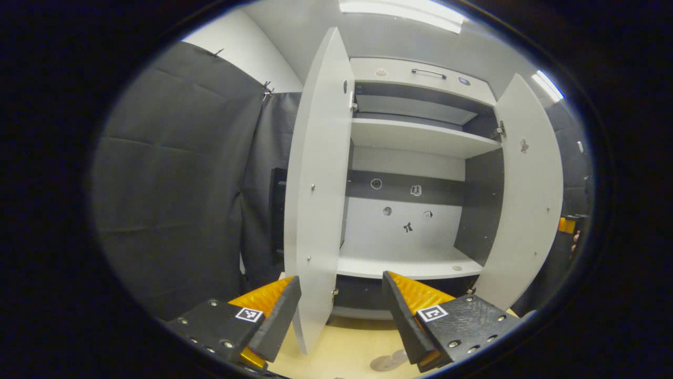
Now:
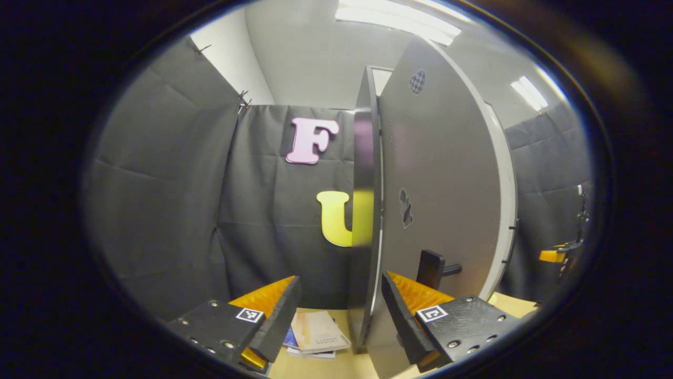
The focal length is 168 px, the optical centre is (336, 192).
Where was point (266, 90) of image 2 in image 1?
[294, 78]
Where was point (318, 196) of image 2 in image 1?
hidden
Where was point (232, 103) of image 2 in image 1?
[256, 93]
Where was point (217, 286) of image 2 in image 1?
[231, 238]
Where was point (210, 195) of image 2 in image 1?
[237, 166]
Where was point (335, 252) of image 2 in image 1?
hidden
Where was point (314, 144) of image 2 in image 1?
hidden
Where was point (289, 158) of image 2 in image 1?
hidden
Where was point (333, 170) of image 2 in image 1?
hidden
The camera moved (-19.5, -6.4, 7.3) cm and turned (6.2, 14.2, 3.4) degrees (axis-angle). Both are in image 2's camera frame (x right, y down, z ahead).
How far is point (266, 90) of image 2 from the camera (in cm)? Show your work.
Match in image 1: (294, 78)
Lens distortion: too large to triangulate
Estimated depth ≈ 173.6 cm
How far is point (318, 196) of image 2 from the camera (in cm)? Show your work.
Match in image 1: hidden, so can't triangulate
Estimated depth ≈ 81.9 cm
